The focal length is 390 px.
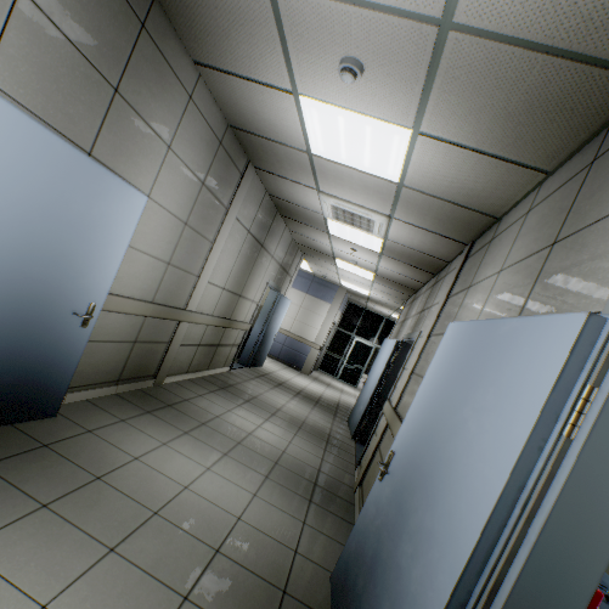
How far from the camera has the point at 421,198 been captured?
4.21m

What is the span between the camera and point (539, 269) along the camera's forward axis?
7.68ft

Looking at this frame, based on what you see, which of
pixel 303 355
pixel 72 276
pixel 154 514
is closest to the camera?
pixel 154 514

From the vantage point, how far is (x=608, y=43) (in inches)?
75.2

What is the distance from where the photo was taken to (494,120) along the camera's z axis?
2.67 meters

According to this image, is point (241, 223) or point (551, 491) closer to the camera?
point (551, 491)

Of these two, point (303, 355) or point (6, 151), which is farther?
point (303, 355)

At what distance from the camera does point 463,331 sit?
2.46 m

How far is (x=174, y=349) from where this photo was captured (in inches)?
208

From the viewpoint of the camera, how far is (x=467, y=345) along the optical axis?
2286 millimetres

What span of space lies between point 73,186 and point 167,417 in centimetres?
273

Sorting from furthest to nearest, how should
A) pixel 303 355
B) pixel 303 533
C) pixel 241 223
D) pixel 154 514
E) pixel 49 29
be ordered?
1. pixel 303 355
2. pixel 241 223
3. pixel 303 533
4. pixel 154 514
5. pixel 49 29

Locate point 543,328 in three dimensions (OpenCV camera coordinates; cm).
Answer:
(92, 10, 160)

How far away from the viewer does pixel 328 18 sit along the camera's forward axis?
93.8 inches

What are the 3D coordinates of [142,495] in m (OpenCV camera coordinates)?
(-1.19, 1.40, 2.66)

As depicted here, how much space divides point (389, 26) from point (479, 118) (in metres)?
0.85

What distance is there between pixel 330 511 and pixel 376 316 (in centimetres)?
1331

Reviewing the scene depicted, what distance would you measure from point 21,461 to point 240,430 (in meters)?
2.82

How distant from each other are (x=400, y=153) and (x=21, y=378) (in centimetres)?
351

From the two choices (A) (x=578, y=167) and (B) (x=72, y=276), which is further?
(B) (x=72, y=276)

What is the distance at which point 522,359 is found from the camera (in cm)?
165

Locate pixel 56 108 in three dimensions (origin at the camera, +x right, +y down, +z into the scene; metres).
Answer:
(-1.55, -1.21, 2.38)

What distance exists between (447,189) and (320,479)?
11.3 ft
